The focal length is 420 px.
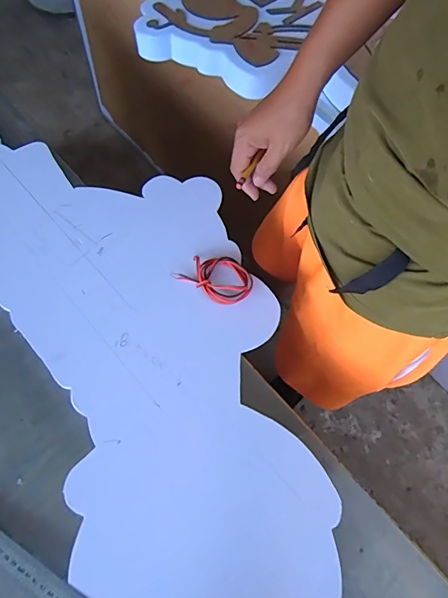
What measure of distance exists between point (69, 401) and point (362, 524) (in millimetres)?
378

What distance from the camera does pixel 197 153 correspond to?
1319 millimetres

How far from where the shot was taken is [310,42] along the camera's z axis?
426mm

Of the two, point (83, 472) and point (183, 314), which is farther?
point (183, 314)

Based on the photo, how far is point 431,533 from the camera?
117.8 cm

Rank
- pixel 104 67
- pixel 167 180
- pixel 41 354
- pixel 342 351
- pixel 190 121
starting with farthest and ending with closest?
pixel 104 67
pixel 190 121
pixel 167 180
pixel 342 351
pixel 41 354

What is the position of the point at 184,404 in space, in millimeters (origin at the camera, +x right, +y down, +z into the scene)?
(-50, 132, 530)

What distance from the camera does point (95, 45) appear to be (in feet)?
4.59

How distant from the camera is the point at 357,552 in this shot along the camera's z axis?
49.1 centimetres

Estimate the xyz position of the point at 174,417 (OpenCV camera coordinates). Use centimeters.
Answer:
(-6.2, 14.6, 52.3)

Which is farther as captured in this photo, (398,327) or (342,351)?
(342,351)

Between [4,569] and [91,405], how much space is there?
0.18m

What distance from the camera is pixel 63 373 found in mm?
534

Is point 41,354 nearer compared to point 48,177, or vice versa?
point 41,354

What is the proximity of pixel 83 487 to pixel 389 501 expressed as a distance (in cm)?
104.6

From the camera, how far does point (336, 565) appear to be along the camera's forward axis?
475 millimetres

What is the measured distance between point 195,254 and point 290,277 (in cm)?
24.9

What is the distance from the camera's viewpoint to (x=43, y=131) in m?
1.65

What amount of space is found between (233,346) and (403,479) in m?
0.98

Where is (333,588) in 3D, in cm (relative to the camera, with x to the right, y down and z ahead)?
(11.7, 31.0, 46.6)

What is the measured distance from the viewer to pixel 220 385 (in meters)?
0.55

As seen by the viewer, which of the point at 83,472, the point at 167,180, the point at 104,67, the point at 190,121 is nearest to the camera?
the point at 83,472

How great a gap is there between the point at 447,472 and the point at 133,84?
151.3 centimetres
